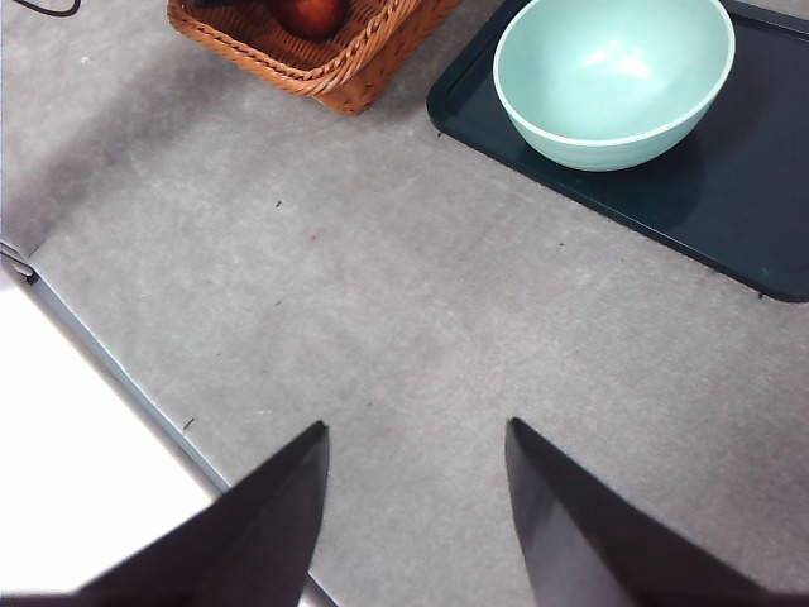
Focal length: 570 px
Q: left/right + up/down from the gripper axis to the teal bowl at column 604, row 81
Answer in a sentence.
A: You'd move 11.8 centimetres to the right and 7.1 centimetres up.
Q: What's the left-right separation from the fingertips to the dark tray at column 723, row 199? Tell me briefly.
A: Looks like 16.7 centimetres to the right.
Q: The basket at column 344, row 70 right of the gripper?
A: no
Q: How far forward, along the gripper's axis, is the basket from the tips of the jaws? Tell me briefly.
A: Still 27.2 centimetres.
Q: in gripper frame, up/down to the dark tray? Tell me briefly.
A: About 1.2 centimetres up.
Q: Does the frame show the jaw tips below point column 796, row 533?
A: No.
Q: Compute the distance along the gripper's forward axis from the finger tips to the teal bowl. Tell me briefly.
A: 27.7 centimetres along the approach axis.
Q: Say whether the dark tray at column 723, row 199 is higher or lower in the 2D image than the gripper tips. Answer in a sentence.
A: The dark tray at column 723, row 199 is higher in the 2D image.
